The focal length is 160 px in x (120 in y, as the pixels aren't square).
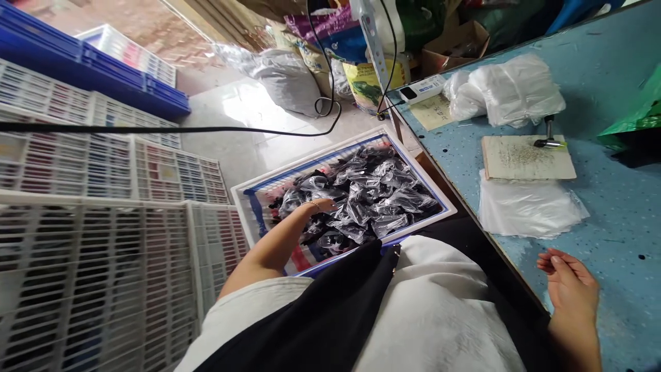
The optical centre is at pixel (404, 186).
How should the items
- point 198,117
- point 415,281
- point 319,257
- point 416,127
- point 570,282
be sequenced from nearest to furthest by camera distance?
1. point 415,281
2. point 570,282
3. point 416,127
4. point 319,257
5. point 198,117

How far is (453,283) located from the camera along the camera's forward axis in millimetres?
306

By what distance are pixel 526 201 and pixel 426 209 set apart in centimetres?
39.2

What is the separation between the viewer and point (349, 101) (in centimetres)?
128.5

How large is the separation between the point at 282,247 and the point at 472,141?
0.564 metres

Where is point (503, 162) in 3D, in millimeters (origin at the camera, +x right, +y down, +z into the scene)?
(245, -78, 403)

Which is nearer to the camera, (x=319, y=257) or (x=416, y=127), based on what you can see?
(x=416, y=127)

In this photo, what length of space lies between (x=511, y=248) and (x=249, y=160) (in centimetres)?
195.0

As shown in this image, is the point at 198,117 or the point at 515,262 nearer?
the point at 515,262

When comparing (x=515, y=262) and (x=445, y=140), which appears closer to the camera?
(x=515, y=262)

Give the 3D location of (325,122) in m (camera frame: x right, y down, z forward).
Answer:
(-0.645, -0.692, 1.338)

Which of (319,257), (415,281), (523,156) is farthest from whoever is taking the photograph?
(319,257)

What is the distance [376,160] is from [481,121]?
54.0 centimetres

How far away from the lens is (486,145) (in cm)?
42.5

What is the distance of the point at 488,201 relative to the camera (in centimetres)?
40.0

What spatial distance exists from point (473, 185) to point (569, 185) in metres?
0.218

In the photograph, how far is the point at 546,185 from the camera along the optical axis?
0.390 metres

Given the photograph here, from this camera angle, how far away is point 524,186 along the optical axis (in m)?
0.396

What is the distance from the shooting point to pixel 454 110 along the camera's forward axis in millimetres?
449

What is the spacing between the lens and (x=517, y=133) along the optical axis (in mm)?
443

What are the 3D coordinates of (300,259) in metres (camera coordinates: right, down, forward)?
(-0.529, 0.489, 0.833)

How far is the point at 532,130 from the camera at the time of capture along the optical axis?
43.7 cm

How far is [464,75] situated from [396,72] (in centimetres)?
67.1
